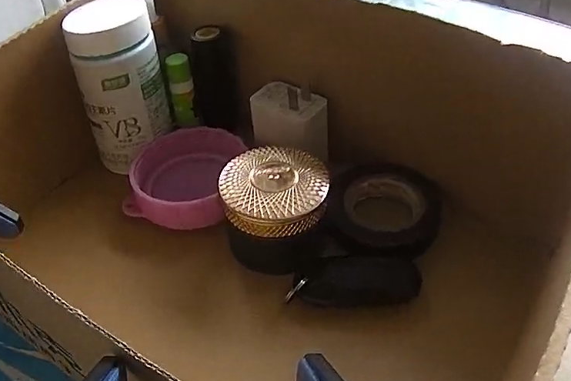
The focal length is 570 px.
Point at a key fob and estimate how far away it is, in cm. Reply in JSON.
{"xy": [360, 283], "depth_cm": 33.4}
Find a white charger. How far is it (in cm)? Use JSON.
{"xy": [288, 110], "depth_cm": 39.4}
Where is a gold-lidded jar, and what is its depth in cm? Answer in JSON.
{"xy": [275, 187], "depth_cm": 35.6}
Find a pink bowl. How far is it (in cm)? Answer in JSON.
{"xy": [179, 179], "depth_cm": 43.0}
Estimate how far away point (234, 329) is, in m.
0.344
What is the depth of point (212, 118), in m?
0.451
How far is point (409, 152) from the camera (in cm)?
38.0
